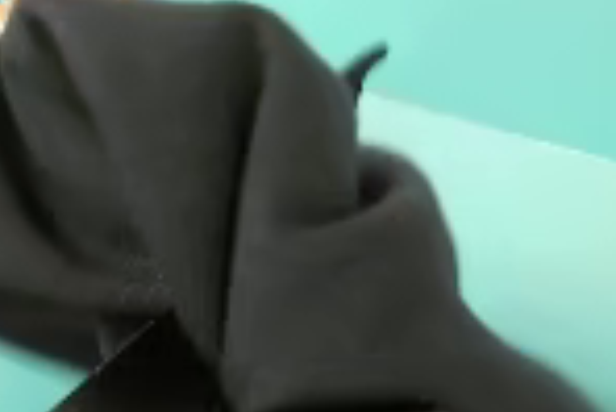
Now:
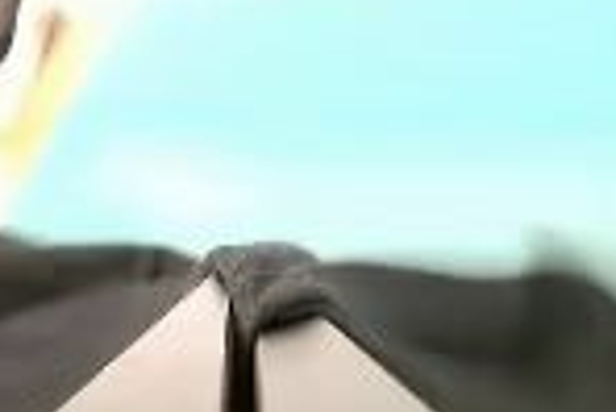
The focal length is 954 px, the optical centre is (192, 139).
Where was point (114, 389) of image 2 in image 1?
on the gripper
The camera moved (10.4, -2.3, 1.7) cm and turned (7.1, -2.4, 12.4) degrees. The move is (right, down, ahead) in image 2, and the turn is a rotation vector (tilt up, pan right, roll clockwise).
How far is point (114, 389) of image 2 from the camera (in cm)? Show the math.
Same point in image 1: it moves with the camera, so can't triangulate
Estimated depth: about 11.8 cm
